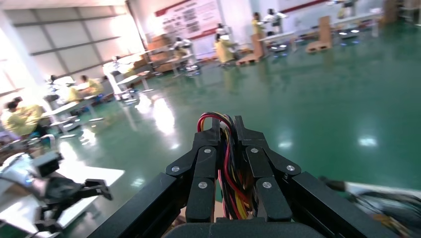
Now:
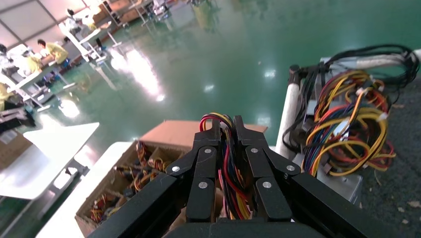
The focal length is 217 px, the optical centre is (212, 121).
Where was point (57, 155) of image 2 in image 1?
hidden
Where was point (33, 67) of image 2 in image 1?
[72, 97]
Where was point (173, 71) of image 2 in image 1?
[195, 125]
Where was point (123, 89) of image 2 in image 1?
[143, 132]
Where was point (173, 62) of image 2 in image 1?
[196, 117]
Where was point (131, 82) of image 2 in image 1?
[151, 126]
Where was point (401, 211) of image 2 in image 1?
out of view
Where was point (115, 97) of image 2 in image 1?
[136, 139]
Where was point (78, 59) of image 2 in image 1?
[110, 96]
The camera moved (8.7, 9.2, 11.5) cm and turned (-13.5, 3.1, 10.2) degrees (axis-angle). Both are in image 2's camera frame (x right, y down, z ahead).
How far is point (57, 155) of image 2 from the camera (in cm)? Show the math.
Same point in image 1: hidden, so can't triangulate
Estimated depth ≈ 147.7 cm
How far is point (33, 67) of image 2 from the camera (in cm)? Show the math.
Same point in image 1: (72, 97)
Lens distortion: small
Corrected for the turn = (72, 97) rotated by (13.5, -3.1, -10.2) degrees = (41, 70)
Disparity in x = 41 - 33 = 8 px, too small to triangulate
Estimated depth ≈ 559.4 cm
